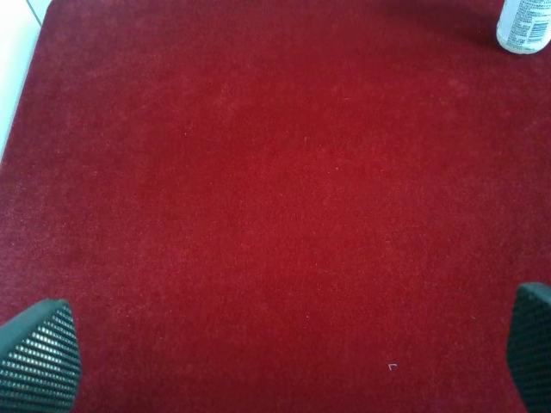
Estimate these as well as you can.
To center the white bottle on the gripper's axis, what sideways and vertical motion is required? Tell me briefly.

I'd say 21.4 cm right and 4.0 cm up.

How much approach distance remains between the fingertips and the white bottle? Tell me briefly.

38.1 cm ahead.

